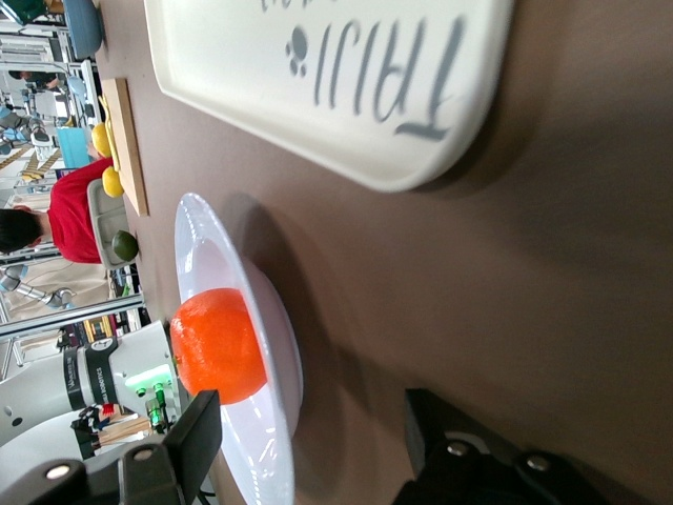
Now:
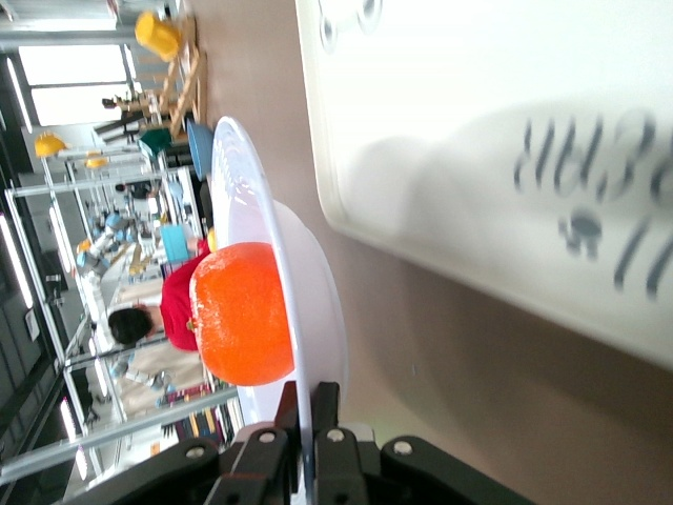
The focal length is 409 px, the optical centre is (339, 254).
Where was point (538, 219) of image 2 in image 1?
[276, 40]
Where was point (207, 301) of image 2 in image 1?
moved
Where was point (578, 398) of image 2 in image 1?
[304, 230]
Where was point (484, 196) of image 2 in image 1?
[247, 25]
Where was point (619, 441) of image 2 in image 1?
[323, 264]
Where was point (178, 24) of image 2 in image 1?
out of view
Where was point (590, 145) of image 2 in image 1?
out of view
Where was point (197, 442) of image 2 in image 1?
on the gripper
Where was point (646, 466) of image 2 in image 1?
[335, 283]
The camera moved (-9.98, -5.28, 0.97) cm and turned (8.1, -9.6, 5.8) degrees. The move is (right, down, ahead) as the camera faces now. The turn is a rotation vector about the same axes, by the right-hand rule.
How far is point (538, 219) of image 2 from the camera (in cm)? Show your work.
Match in image 1: (276, 40)
Lens distortion: small
Corrected for the turn = (276, 40) rotated by (-8.1, 9.6, -5.8) degrees = (330, 115)
Shift in x = 330 - 538 = -208 px
Pixels from centre = 330 - 339 = -9 px
Depth = (focal length * move right - pixels from centre * move ahead) / shift = (409 * (-9.98) - (-9) * 0.97) / (-208) = (-4081.82 - (-8.73)) / (-208) = -4073.09 / (-208) = 19.6 cm
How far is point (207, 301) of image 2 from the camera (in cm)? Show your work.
Match in image 1: it moved, so can't triangulate
Depth ≈ 18.6 cm
